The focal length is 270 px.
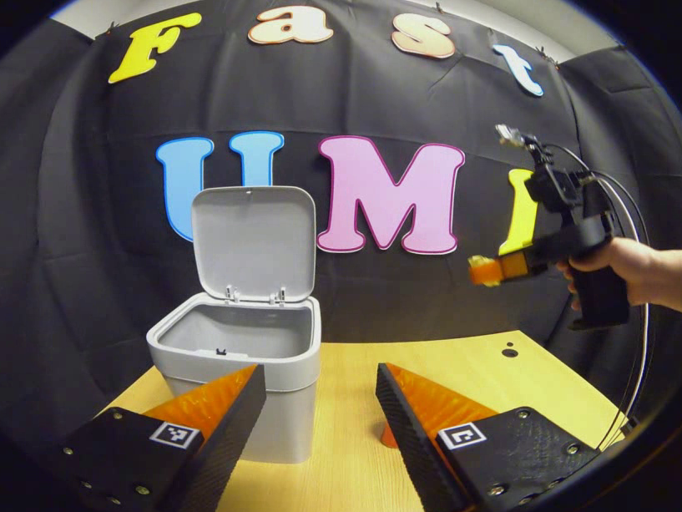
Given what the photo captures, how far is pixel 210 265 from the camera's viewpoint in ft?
1.291

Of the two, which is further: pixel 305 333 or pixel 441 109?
pixel 441 109

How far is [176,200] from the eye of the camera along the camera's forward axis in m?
0.547

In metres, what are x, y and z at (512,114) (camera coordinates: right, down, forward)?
(0.514, -0.462, 0.553)

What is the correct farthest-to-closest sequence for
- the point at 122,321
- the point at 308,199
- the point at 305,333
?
the point at 122,321 → the point at 305,333 → the point at 308,199

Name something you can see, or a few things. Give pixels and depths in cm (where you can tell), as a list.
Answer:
- cable (628, 222)
- grey desktop bin (240, 361): 22.6 cm
- orange pop can (386, 434)
- wooden table (336, 481)

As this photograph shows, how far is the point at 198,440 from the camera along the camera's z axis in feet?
0.201

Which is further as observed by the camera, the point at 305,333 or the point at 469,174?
the point at 469,174

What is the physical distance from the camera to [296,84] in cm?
50.2

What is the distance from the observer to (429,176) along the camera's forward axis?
0.594m

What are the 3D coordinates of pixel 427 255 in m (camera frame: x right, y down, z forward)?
(0.223, -0.002, 0.659)

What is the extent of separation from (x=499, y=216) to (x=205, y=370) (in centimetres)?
75.8

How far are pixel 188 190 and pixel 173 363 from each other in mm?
482

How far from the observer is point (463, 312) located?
73.5cm

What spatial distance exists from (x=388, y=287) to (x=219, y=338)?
0.433m

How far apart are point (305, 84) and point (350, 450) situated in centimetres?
87.5

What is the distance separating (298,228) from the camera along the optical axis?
15.15 inches

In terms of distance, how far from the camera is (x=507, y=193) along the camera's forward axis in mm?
621
